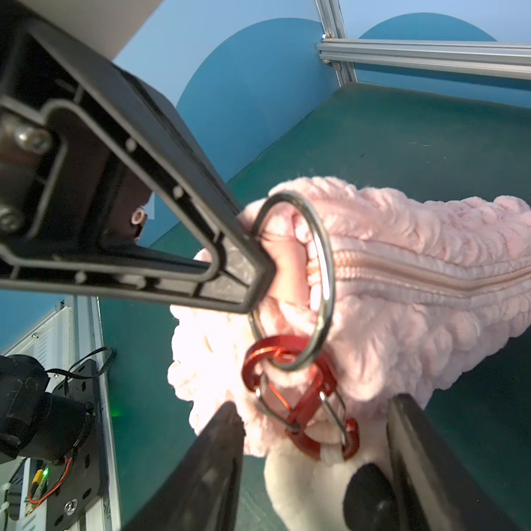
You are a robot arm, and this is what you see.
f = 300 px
Q1. How would you describe where the red clasp is, relative to the fingers, on all three gripper axes?
(A) left 0.8 centimeters, down 2.5 centimeters and forward 0.5 centimeters (B) left 0.8 centimeters, up 2.5 centimeters and forward 0.5 centimeters
A1. (B)

